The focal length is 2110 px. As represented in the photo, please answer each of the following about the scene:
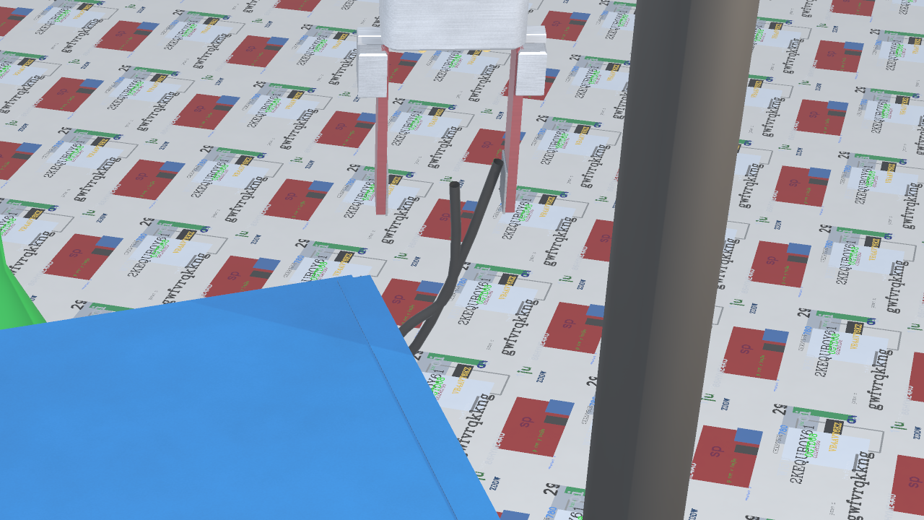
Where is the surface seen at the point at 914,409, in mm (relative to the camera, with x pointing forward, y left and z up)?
(3096, -666, -219)

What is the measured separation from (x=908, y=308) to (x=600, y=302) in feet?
1.597

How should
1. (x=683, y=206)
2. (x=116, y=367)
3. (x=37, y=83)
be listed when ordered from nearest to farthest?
(x=683, y=206)
(x=116, y=367)
(x=37, y=83)

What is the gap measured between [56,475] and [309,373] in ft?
0.396

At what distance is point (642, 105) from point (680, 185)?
3.5cm

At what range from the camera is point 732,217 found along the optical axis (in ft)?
11.788

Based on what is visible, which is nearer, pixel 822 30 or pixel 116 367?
pixel 116 367

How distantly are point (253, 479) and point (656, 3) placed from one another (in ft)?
0.811

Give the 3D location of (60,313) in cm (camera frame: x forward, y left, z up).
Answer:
(332.8, 63.4, -8.4)

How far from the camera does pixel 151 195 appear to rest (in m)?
3.663

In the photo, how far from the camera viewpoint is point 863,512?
9.451ft

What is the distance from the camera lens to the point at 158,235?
11.615 feet

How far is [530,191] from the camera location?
3.673 m

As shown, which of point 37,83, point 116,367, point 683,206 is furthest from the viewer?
point 37,83

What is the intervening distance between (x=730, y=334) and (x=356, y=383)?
7.948ft

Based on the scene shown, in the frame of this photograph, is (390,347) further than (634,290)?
Yes

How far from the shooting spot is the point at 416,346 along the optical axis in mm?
1268

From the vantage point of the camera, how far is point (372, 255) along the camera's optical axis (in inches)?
137.16

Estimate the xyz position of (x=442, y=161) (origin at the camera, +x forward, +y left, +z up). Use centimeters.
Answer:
(377.2, 3.6, 17.6)

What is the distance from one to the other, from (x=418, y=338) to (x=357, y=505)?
1.467 ft

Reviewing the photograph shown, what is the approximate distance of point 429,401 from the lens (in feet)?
2.894

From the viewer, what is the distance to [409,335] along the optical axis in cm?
327.0

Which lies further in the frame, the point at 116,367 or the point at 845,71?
the point at 845,71
